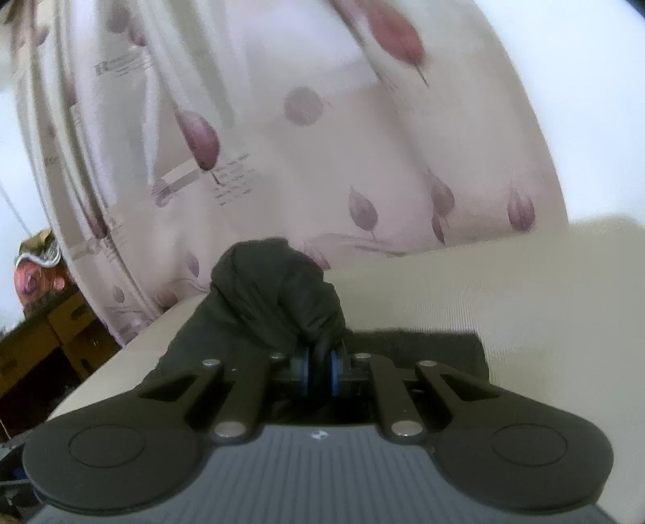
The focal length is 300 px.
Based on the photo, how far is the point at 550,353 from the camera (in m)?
0.237

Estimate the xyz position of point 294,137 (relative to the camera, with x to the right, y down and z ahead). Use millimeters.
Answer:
(-54, -259, 532)

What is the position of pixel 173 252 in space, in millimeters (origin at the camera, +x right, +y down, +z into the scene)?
(-440, -61, 810)

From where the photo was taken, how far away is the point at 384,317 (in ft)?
1.374

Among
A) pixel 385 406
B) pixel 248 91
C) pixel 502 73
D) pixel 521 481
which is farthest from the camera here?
pixel 248 91

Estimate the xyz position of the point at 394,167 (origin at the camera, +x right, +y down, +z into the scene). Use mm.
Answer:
(128, -188, 503)

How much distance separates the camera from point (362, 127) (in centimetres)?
48.4

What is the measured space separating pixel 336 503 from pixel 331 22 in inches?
23.00

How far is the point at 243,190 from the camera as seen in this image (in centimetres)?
60.1

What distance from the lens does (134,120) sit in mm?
633

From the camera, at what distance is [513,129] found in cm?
38.4

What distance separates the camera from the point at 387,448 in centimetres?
5.2

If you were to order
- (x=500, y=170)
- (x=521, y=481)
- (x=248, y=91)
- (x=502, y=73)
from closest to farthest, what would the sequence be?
1. (x=521, y=481)
2. (x=502, y=73)
3. (x=500, y=170)
4. (x=248, y=91)

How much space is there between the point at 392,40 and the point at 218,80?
342 millimetres

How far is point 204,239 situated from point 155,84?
449mm

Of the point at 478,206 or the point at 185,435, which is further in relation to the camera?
the point at 478,206

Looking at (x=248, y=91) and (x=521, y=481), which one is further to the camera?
(x=248, y=91)

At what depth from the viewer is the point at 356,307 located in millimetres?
468

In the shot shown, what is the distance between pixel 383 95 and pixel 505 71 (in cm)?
22.1

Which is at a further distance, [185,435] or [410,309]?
[410,309]

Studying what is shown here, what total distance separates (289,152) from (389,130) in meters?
0.197

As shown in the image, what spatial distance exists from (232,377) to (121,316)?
4.294 ft

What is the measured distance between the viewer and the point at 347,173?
21.29 inches
